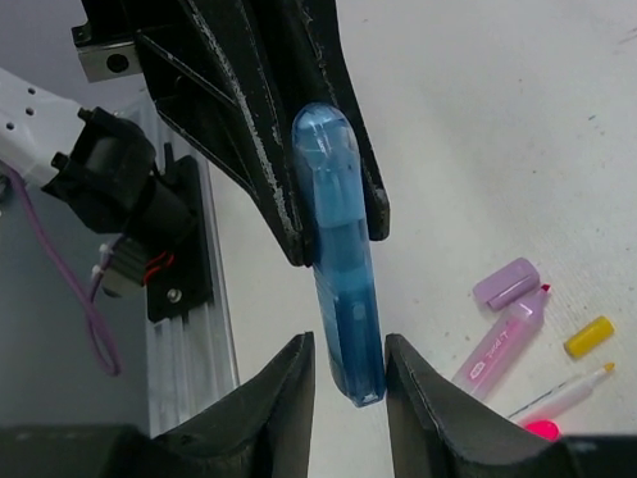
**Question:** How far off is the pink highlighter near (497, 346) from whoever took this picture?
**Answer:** 0.321 m

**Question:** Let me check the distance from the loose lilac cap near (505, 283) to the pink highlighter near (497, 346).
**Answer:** 0.044 m

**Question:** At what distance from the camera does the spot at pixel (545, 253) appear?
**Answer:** 0.350 m

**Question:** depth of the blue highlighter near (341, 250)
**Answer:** 0.106 m

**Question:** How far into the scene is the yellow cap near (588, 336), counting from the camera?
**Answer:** 0.304 m

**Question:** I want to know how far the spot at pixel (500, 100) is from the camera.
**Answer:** 0.437 m

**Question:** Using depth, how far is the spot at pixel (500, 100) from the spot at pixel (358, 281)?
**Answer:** 0.384 m

